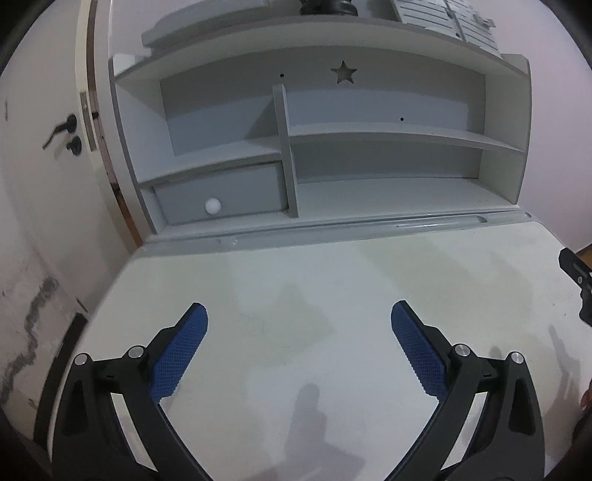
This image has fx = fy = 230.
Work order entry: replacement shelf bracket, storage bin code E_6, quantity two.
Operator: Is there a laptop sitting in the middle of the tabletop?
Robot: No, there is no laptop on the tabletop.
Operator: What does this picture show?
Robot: A wide-angle view of an empty white desk with a grey and white shelf unit at its back, a door on the left, and black gripper fingers with blue pads in the foreground.
Operator: Let me know how far beyond the surface at [251, 406] the surface at [478, 291] sits along the viewing direction.
Robot: 5.3 cm
Operator: Depth-wise, the surface at [337, 161] or the surface at [149, 180]: which comes first?
Robot: the surface at [149, 180]
Operator: Which one is closer to the lens, the surface at [264, 134] or the white desk at pixel [333, 281], in this image?
Robot: the white desk at pixel [333, 281]
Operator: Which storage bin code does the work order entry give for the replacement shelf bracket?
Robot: The storage bin code is E_6.
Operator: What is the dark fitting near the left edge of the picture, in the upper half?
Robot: A black door handle
